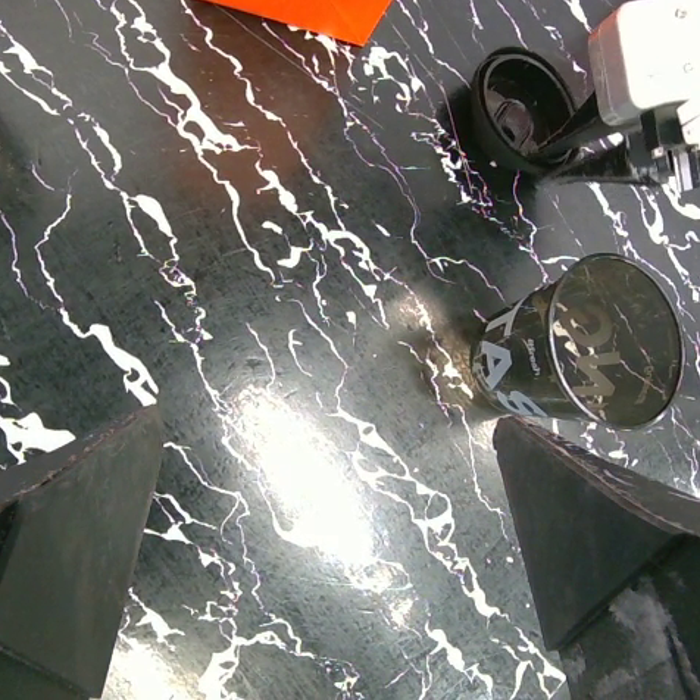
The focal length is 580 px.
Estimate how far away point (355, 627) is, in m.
0.308
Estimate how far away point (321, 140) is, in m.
0.345
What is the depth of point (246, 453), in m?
0.301
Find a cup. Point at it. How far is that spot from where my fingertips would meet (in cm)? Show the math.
Where the fingertips would meet: pixel (332, 427), depth ~ 14.9 cm
Cup: pixel (584, 350), depth ~ 33.3 cm
Forward = object depth - fingertip depth = 33.3 - 14.9 = 18.4 cm
Right of the fingertips ~ 14.4 cm
Down from the fingertips ~ -2.0 cm
Total distance = sqrt(forward**2 + right**2 + down**2) = sqrt(18.4**2 + 14.4**2 + (-2.0)**2) = 23.5 cm
